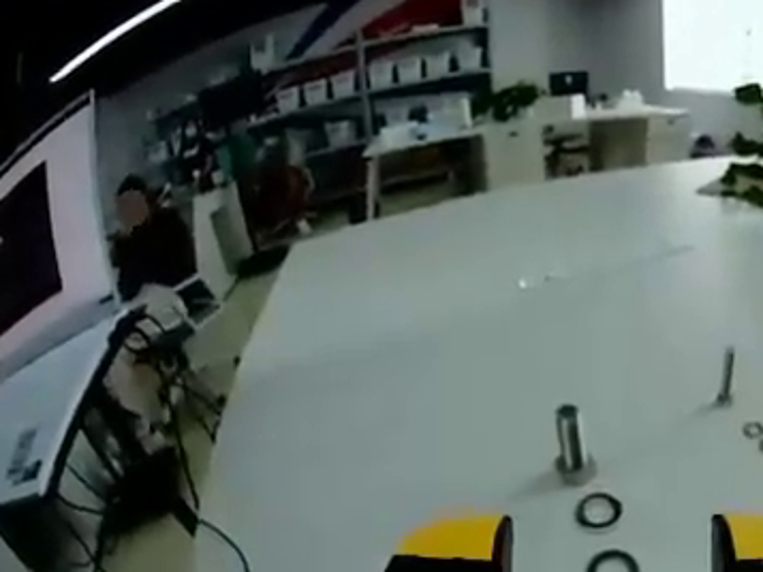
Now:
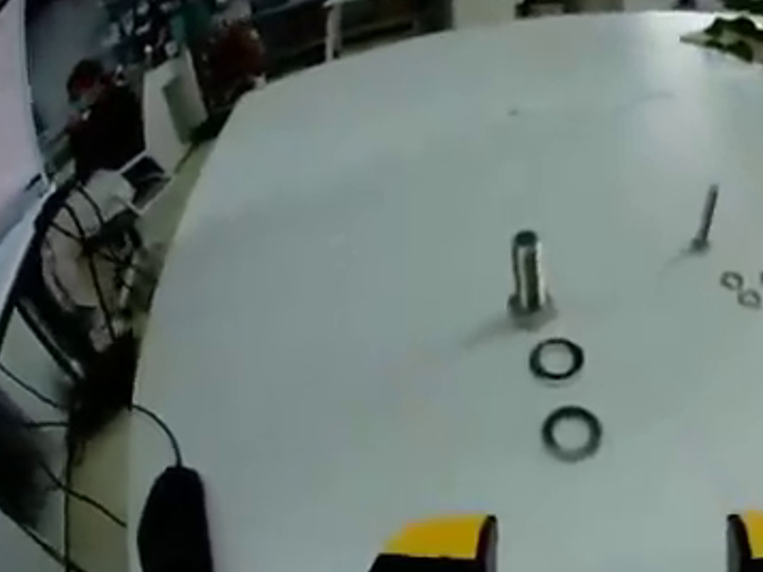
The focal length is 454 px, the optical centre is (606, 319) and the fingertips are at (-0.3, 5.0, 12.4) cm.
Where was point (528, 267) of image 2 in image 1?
[571, 434]
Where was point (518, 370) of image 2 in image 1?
[565, 520]
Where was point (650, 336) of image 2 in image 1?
[681, 486]
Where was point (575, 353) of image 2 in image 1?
[615, 505]
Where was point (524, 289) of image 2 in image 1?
[568, 452]
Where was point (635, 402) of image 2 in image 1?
[669, 543]
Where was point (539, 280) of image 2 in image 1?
[581, 444]
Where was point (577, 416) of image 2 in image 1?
[617, 558]
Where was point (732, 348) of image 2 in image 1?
[754, 491]
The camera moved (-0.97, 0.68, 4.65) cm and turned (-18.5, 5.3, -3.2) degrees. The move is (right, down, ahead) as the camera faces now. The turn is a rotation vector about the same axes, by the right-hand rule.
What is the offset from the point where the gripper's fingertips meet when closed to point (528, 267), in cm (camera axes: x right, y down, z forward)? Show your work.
Same point in image 1: (571, 434)
Lens distortion: too large to triangulate
Depth ~ 27.6 cm
Right of the camera = (x - centre x) * depth / focal length = (528 - 606) * 27.6 / 454 = -4.7 cm
Down from the camera = (y - centre y) * depth / focal length = (267 - 319) * 27.6 / 454 = -3.2 cm
Offset = (right, down, depth) - fingertips = (-4.7, -3.2, 27.6) - (-0.3, 5.0, 12.4) = (-4.4, -8.2, 15.2) cm
Would closing now pinch that exact spot? no
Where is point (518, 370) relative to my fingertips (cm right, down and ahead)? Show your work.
Same point in image 1: (565, 520)
Lens distortion: too large to triangulate
Depth ~ 28.6 cm
Right of the camera ~ -5.7 cm
Down from the camera ~ 3.3 cm
Offset = (right, down, depth) - fingertips = (-5.7, 3.3, 28.6) - (-0.3, 5.0, 12.4) = (-5.4, -1.7, 16.2) cm
Would closing now pinch that exact spot? no
